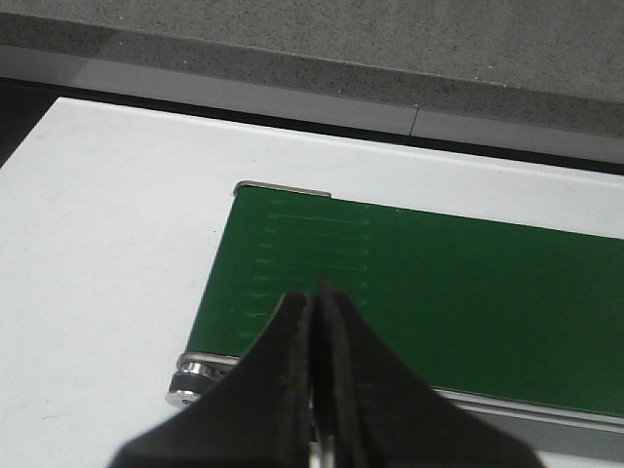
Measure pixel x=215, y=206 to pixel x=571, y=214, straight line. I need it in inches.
About 14.6in.
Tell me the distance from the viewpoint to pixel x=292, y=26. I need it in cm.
About 53.1cm.
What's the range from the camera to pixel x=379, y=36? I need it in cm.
About 53.4cm.
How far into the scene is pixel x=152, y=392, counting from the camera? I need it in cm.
About 34.4cm.
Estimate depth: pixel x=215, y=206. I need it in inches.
About 18.5in.
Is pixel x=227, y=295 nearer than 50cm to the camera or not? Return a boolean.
True
